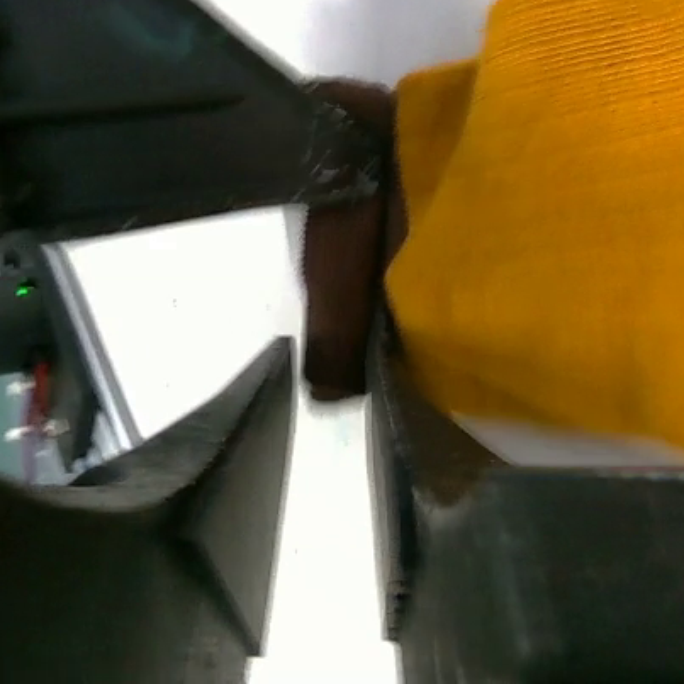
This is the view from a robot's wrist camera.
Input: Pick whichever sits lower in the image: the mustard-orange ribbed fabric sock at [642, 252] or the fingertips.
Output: The fingertips.
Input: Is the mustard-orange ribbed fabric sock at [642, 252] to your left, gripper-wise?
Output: No.
